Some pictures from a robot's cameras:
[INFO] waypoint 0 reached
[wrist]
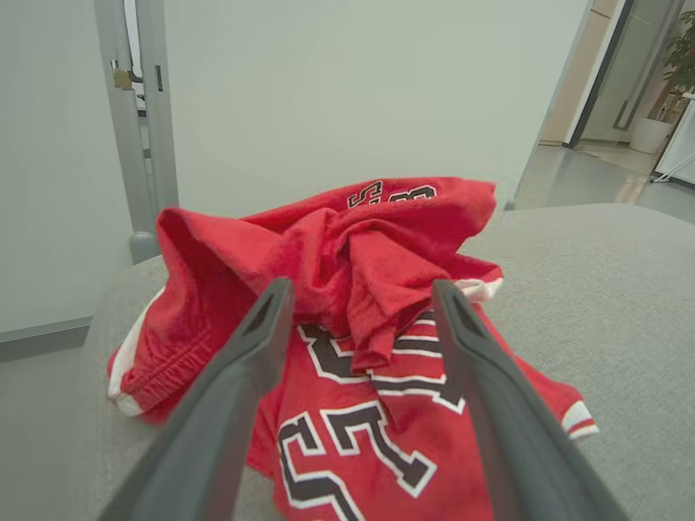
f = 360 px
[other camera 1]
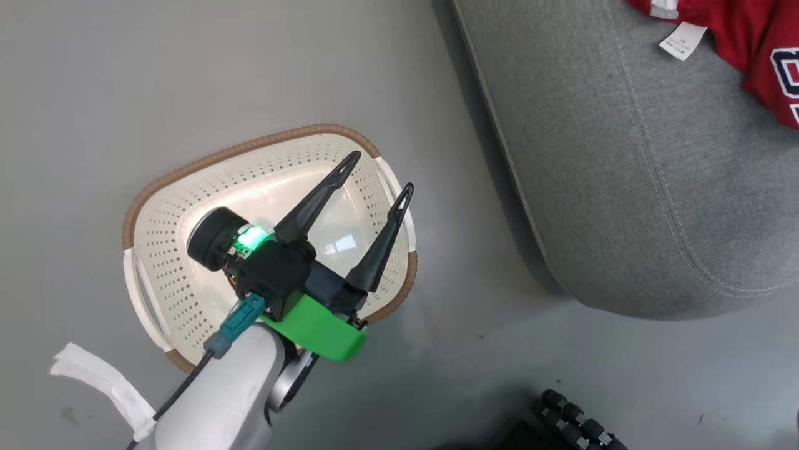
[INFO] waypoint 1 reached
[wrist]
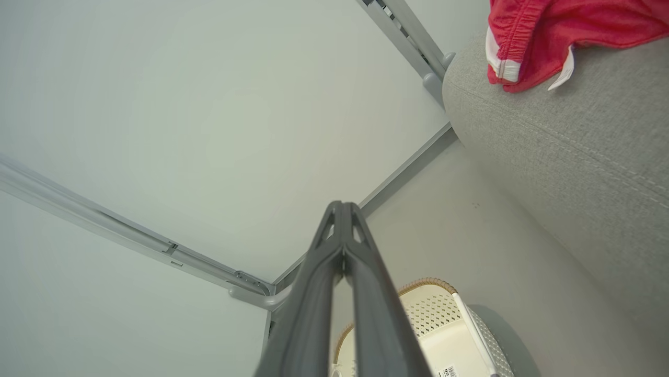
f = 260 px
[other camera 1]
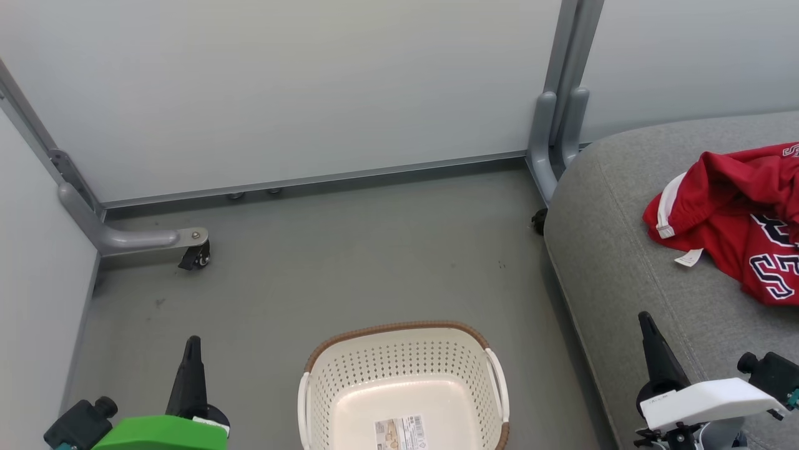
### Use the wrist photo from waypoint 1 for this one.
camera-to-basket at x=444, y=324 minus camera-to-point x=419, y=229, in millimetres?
Estimated -232 millimeters.

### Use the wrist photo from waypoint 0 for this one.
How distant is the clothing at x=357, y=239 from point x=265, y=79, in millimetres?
Around 505 millimeters, point to point.

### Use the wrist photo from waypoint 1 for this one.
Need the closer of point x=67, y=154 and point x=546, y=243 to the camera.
Point x=546, y=243, I think.

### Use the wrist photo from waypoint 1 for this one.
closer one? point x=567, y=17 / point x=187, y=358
Point x=567, y=17, I think.

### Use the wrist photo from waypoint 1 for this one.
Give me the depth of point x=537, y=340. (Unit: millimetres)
386 millimeters from the camera.

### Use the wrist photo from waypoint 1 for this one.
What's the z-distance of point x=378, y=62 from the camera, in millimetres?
Around 638 millimeters.

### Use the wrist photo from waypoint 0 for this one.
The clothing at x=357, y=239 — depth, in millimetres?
176 millimeters, roughly.

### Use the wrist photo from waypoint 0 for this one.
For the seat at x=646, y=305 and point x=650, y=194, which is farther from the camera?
That's point x=650, y=194.

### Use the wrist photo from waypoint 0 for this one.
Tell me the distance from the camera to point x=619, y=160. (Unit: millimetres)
Point x=619, y=160 sits about 3187 millimeters away.

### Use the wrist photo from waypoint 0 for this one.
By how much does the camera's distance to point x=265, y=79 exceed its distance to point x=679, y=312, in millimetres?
Point x=265, y=79 is 208 millimeters farther back.

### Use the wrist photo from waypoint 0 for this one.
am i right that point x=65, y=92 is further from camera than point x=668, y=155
Nope

